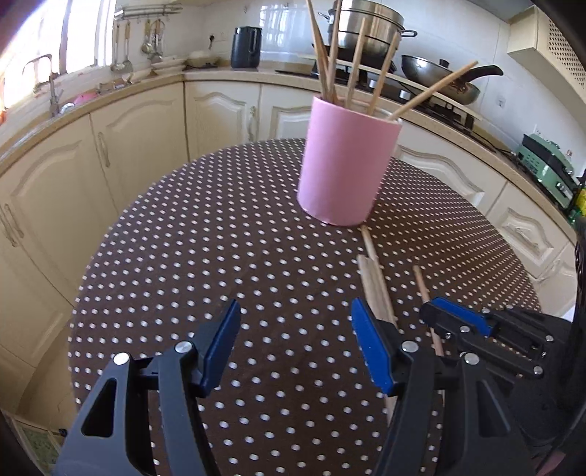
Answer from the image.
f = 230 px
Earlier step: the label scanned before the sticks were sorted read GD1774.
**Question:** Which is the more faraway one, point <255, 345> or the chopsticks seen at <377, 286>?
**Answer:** chopsticks seen at <377, 286>

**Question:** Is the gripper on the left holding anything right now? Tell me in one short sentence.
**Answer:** No, the left gripper's jaws are open and empty.

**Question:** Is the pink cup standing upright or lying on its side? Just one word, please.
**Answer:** Upright

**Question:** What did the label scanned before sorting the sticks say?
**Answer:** It read GD1774.

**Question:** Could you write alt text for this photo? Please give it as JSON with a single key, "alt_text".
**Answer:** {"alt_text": "Two black robot grippers with blue tips reach over a polka-dot table in a kitchen, where wooden sticks lie beside a pink cup holding more sticks."}

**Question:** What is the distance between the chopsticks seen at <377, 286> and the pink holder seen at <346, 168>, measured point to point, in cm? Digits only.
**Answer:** 9.8

